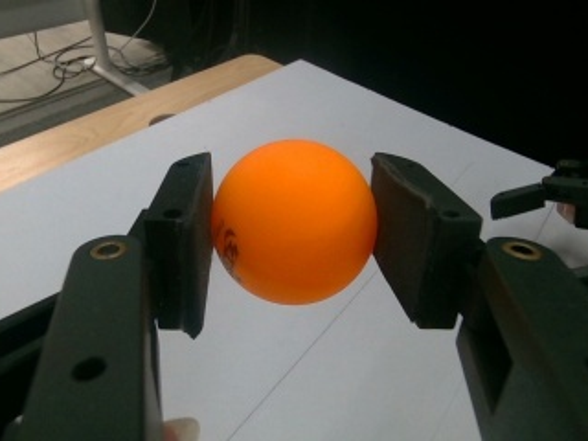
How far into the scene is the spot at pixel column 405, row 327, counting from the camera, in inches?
12.0

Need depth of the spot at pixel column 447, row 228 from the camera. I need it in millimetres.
81

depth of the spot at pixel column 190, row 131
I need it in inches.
17.9

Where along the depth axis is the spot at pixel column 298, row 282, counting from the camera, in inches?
3.8

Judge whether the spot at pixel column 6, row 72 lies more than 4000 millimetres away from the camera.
no

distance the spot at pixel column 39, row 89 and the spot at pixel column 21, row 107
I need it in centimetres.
18.0

